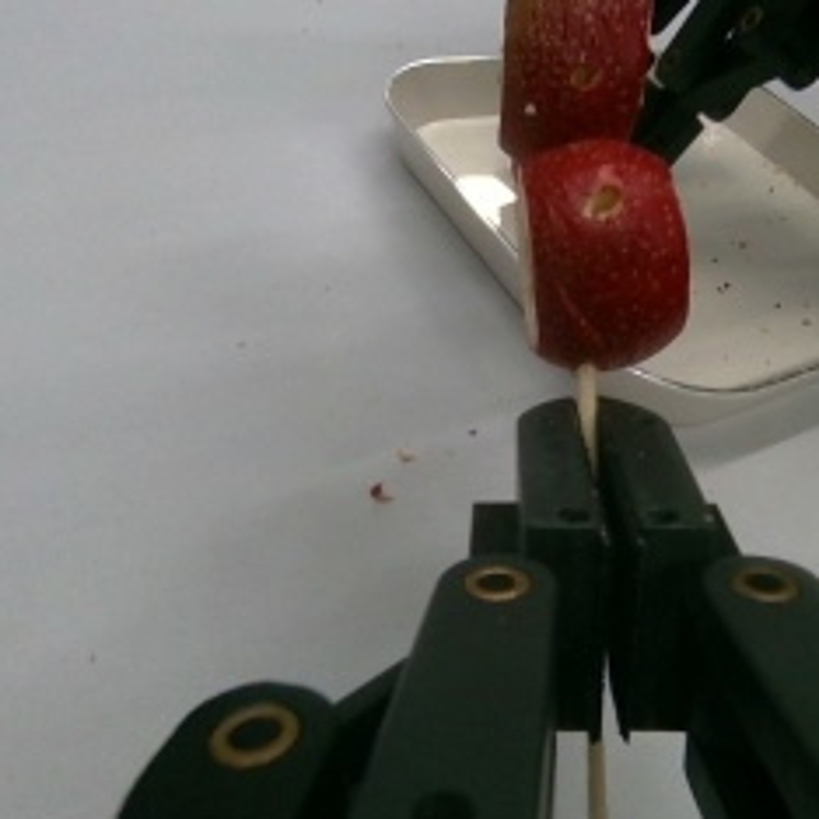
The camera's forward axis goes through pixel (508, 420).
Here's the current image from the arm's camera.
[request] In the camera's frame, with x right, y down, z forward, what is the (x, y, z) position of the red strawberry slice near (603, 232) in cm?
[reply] [1.1, -2.1, 8.7]
